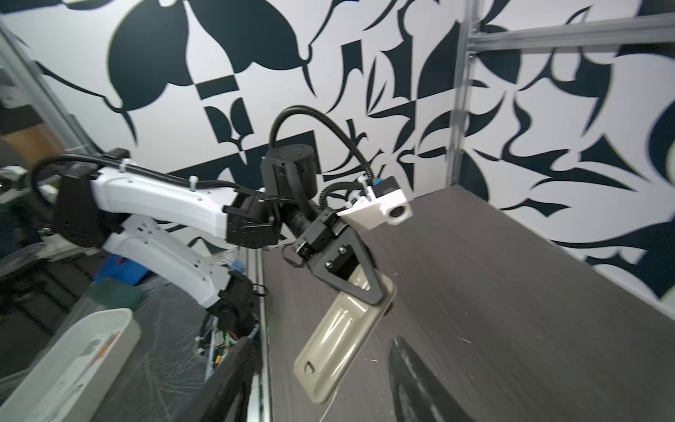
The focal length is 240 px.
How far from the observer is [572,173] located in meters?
0.52

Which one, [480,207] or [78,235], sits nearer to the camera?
[78,235]

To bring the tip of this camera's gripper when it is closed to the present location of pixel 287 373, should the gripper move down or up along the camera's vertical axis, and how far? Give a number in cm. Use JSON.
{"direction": "down", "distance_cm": 24.4}

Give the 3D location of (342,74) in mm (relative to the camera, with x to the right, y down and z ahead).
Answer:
(57, -352, 637)

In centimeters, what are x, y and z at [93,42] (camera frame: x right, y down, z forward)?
(-46.8, -33.2, 48.5)

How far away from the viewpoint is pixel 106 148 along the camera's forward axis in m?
0.58

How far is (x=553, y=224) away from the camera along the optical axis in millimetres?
585

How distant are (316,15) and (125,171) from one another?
1.694ft

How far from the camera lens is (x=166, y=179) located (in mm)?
346

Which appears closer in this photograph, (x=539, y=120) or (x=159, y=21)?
(x=159, y=21)

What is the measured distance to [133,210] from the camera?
332mm

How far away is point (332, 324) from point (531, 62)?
70.6 centimetres

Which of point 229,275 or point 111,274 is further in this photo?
point 111,274

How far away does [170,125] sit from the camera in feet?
1.93

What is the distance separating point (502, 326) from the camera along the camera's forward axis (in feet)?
1.48

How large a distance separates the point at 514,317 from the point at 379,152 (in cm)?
52.7

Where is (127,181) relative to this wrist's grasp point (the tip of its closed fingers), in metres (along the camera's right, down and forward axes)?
(-0.268, -0.093, 0.233)

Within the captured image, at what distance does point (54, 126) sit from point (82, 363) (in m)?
0.51

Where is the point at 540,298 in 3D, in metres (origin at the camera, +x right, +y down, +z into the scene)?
(0.444, 0.160, 0.478)

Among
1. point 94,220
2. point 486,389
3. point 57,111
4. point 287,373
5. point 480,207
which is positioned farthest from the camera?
point 480,207

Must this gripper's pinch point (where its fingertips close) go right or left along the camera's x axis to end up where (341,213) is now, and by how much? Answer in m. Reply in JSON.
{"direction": "right", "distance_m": 0.025}

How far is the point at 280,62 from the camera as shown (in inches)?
23.02

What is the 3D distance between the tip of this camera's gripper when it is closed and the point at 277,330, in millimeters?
498

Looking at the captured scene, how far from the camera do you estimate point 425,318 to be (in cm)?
49.2

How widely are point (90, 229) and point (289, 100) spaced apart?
0.49 m

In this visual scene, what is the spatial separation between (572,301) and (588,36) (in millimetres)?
456

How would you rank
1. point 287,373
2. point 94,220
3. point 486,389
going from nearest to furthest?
point 94,220, point 486,389, point 287,373
